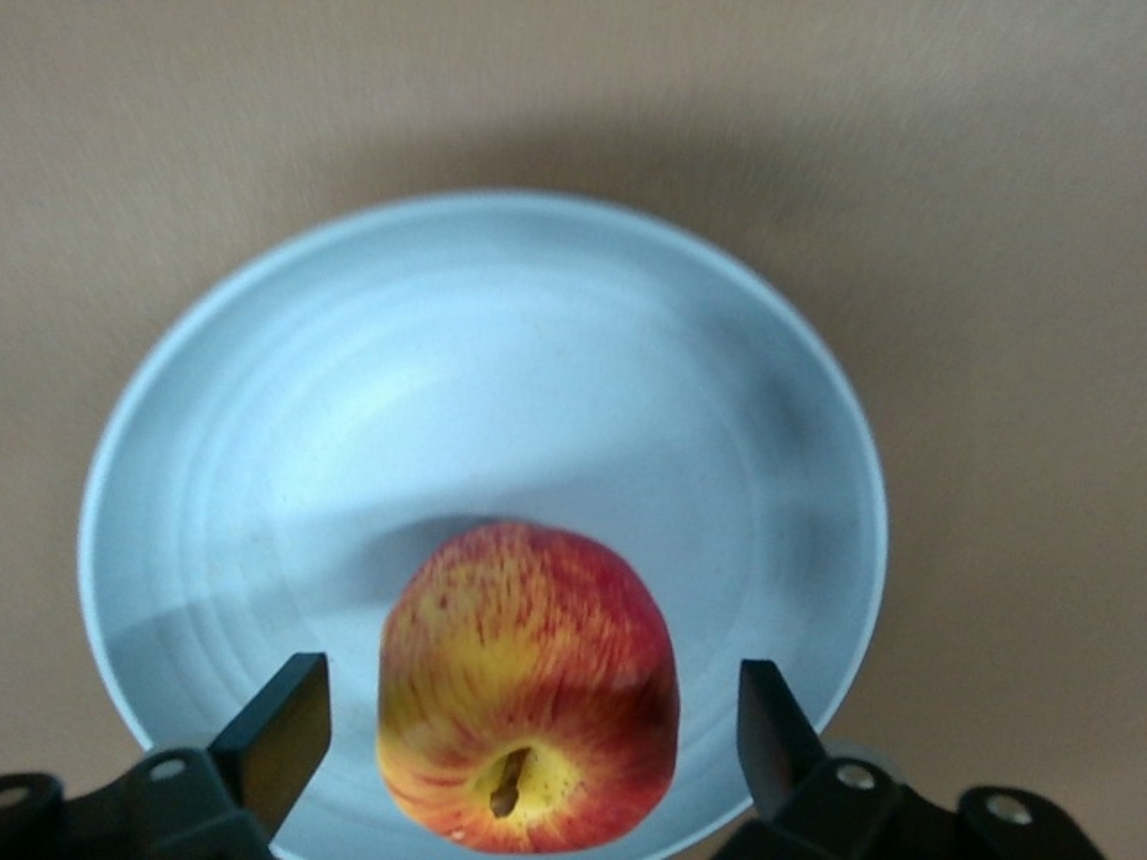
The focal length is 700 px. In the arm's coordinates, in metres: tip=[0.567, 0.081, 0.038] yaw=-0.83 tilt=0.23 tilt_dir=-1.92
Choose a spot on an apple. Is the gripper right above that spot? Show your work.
Apple: pixel (531, 706)
Where the gripper would land: (535, 699)
Offset right in the picture ~ -0.001 m
Offset up in the picture ~ 0.016 m
Picture right, in the arm's axes = (cos(yaw), sin(yaw)) = (cos(-0.83), sin(-0.83)) = (0.675, -0.738)
Picture up, in the arm's axes = (-sin(yaw), cos(yaw)) = (0.738, 0.675)
Move = offset right * picture right + offset up * picture up = -0.001 * (0.675, -0.738) + 0.016 * (0.738, 0.675) = (0.011, 0.012) m
New position = tip + move = (0.567, 0.081) + (0.011, 0.012) = (0.578, 0.093) m
Length of the move = sqrt(0.011**2 + 0.012**2) = 0.016 m
Lined up (within 0.02 m)? 0.016 < 0.02, so yes
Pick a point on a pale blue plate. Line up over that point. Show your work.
Pale blue plate: pixel (436, 366)
Where the gripper would land: (535, 699)
Offset right in the picture ~ -0.020 m
Offset up in the picture ~ 0.076 m
Picture right, in the arm's axes = (cos(yaw), sin(yaw)) = (cos(-0.83), sin(-0.83)) = (0.675, -0.738)
Picture up, in the arm's axes = (-sin(yaw), cos(yaw)) = (0.738, 0.675)
Move = offset right * picture right + offset up * picture up = -0.020 * (0.675, -0.738) + 0.076 * (0.738, 0.675) = (0.043, 0.066) m
New position = tip + move = (0.567, 0.081) + (0.043, 0.066) = (0.610, 0.147) m
Length of the move = sqrt(0.043**2 + 0.066**2) = 0.079 m
Already lined up (within 0.02 m)? 0.079 >= 0.02, so no
